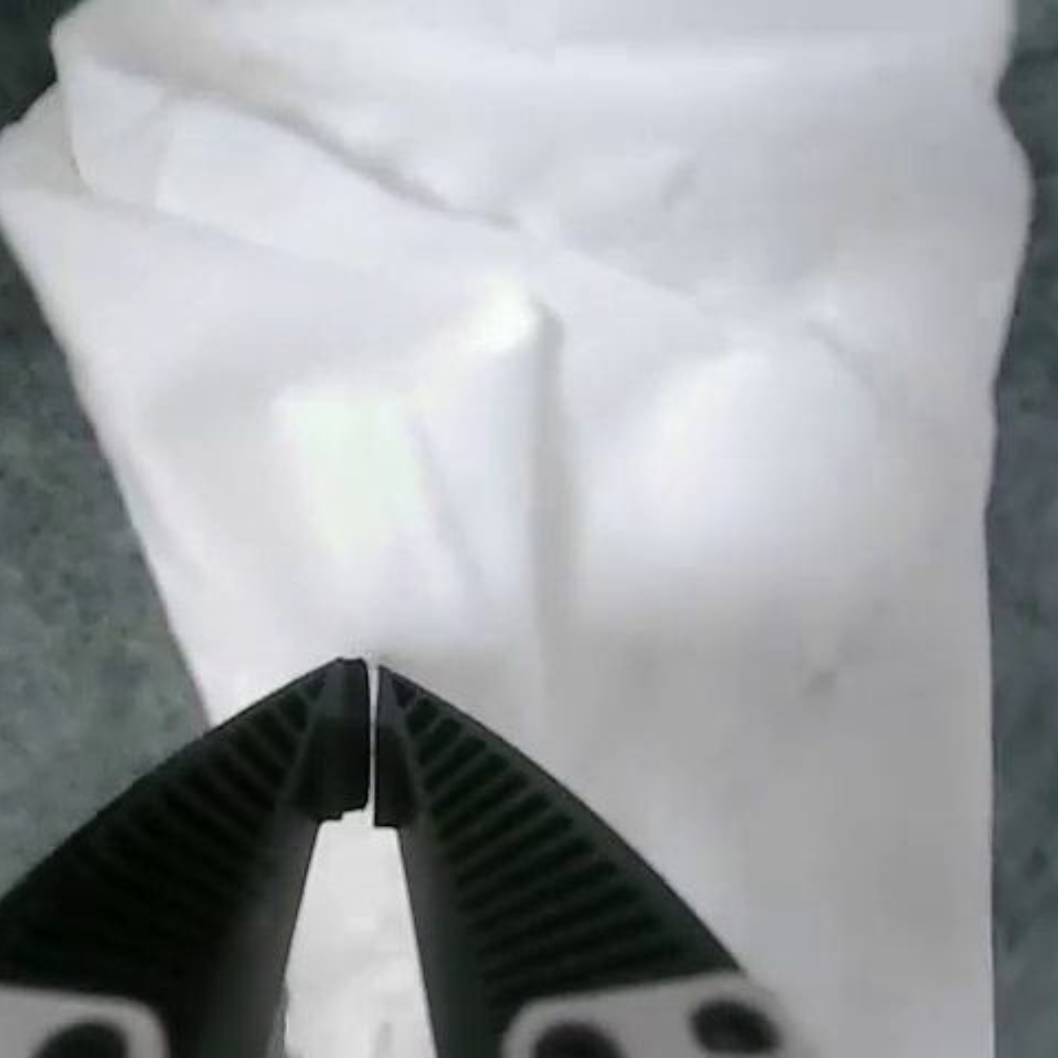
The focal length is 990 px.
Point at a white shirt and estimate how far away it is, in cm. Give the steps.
Position in the image: (635, 439)
Opposite edges: (137, 529), (984, 529)
Apparent span = 984 - 137 = 847 px
Real span ≈ 12.5 cm
Distance = focal length * real span / apparent span = 990 * 12.5 / 847 = 14.6 cm
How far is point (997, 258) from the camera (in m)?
0.132
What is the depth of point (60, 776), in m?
0.172
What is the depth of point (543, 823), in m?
0.101
